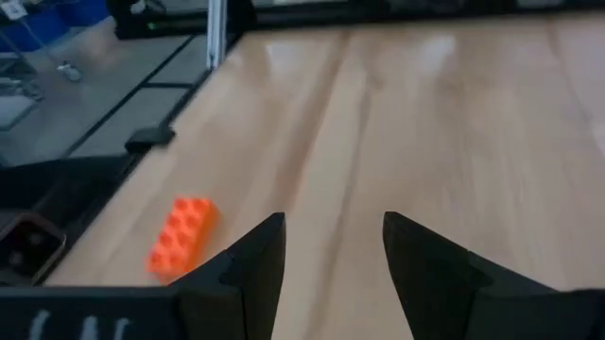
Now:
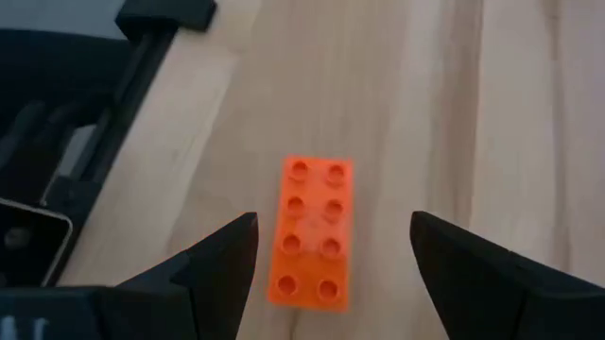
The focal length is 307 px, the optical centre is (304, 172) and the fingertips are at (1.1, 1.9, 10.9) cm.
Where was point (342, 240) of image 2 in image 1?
[192, 236]
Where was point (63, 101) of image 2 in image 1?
[80, 182]
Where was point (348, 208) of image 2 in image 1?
[199, 220]
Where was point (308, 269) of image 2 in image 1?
[169, 251]
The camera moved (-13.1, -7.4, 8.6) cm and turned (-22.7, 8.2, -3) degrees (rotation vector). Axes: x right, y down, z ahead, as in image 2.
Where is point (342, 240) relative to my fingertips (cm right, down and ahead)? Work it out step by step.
Match in image 1: (192, 236)
Lens distortion: small
With the camera's turn undone = (192, 236) rotated by (22.7, -8.2, 3) degrees = (138, 105)
Shift in x = 138 - 342 = -204 px
Pixels from centre = 138 - 304 = -166 px
Depth = (focal length · move right - pixels from centre · move ahead) / shift = (307 · (-13.1) - (-166) · 8.6) / (-204) = (-4021.7 - (-1427.6)) / (-204) = -2594.1 / (-204) = 12.7 cm
Right of the camera = (x - centre x) · depth / focal length = (342 - 304) · 12.7 / 307 = 1.6 cm
Down from the camera = (y - centre y) · depth / focal length = (240 - 172) · 12.7 / 307 = 2.8 cm
From the fingertips = (right, down, depth) - fingertips = (1.6, 2.8, 12.7) - (1.1, 1.9, 10.9) = (0.5, 0.9, 1.8) cm
Would closing now pinch that exact spot? maybe
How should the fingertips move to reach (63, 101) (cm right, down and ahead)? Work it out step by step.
Match in image 1: (80, 182)
Lens distortion: small
With the camera's turn undone = (80, 182) rotated by (22.7, -8.2, 3) degrees = (-17, 31)
Shift in x = -17 - 63 = -80 px
Pixels from centre = -17 - 304 = -321 px
Depth = (focal length · move right - pixels from centre · move ahead) / shift = (307 · (-13.1) - (-321) · 8.6) / (-80) = (-4021.7 - (-2760.6)) / (-80) = -1261.1 / (-80) = 15.8 cm
Right of the camera ≈ -12.6 cm
Down from the camera ≈ -3.7 cm
From the fingertips = (right, down, depth) - fingertips = (-12.6, -3.7, 15.8) - (1.1, 1.9, 10.9) = (-13.7, -5.6, 4.9) cm
Would closing now pinch that exact spot? no
